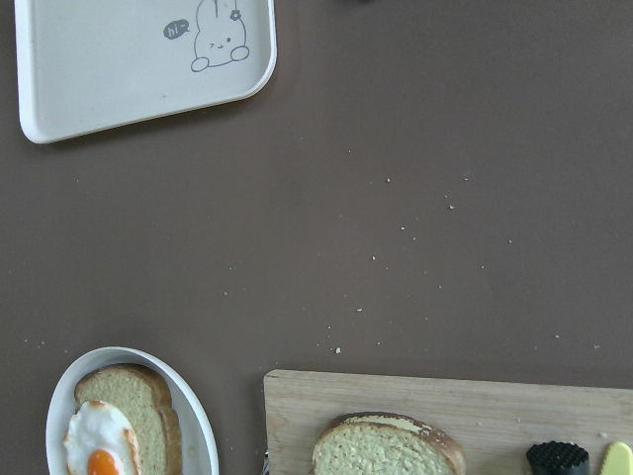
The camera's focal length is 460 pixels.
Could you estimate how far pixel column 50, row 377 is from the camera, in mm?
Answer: 480 millimeters
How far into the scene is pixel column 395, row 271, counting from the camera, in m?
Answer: 0.331 meters
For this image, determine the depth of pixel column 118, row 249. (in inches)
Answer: 17.3 inches
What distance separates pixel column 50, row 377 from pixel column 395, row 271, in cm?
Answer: 38.8 centimeters
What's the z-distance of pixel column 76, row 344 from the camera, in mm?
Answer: 464 millimeters
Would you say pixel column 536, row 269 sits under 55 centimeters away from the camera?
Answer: yes
